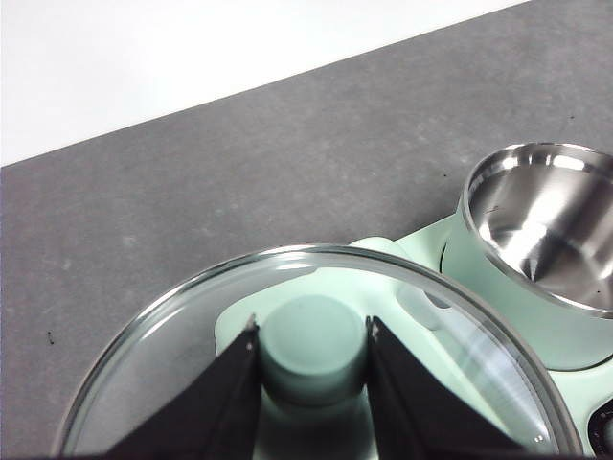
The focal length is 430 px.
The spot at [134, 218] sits 49.1 centimeters from the camera.
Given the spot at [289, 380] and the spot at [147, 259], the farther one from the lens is the spot at [147, 259].
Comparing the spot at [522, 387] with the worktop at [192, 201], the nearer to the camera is the spot at [522, 387].
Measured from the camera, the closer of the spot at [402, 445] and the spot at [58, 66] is the spot at [402, 445].
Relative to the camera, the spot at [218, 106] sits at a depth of 62.0 centimeters.
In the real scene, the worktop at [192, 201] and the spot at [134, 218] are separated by 6.6 centimeters, point to point.
